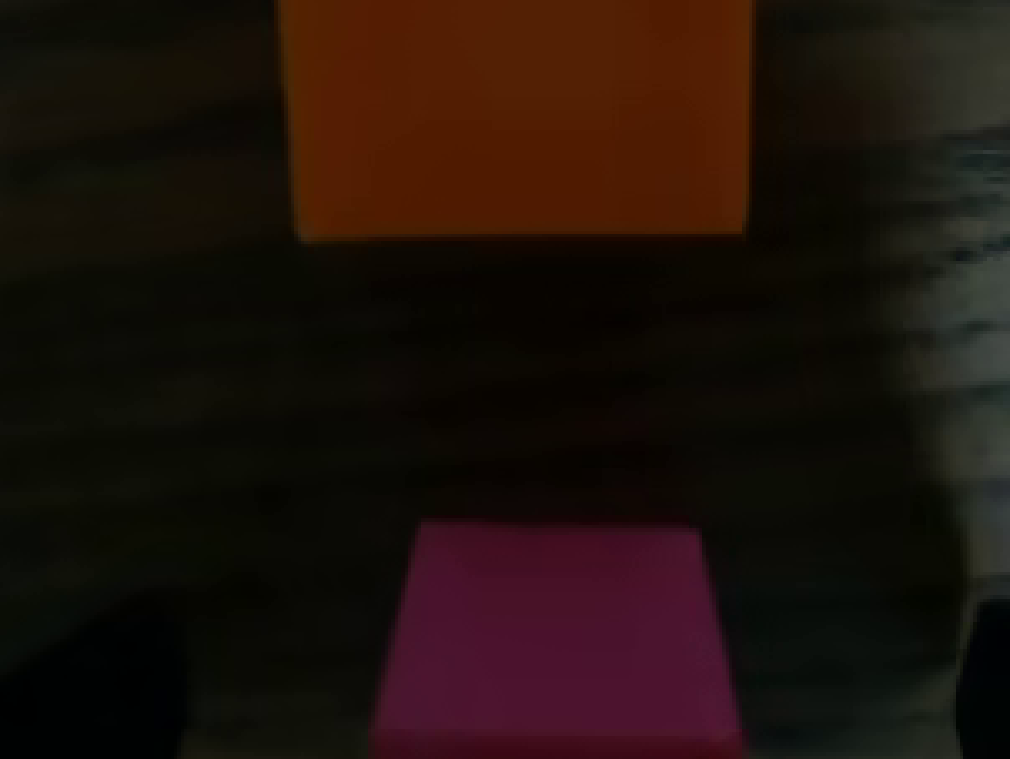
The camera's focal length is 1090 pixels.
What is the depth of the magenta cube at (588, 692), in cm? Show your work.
True size ~ 2.5 cm
Edge pixels: (379, 692), (734, 692)
Size in pixels = 734 - 379 = 355 px
Distance = focal length * true size / size in pixels = 1090 * 2.5 / 355 = 7.7 cm
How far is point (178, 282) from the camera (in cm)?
9.0
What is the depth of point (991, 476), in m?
0.096
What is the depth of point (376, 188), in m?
0.061
